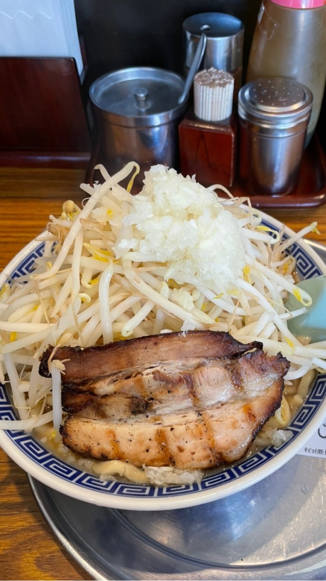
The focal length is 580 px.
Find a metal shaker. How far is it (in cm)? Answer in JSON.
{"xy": [272, 134], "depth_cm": 46.8}
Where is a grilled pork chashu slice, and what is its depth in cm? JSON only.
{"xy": [168, 399], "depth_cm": 33.1}
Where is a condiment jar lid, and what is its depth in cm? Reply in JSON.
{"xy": [138, 96], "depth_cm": 50.7}
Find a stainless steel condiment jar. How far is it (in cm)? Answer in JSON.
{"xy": [138, 116], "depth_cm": 48.8}
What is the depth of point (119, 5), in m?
0.54
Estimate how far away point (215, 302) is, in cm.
36.0
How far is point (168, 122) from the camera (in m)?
0.49
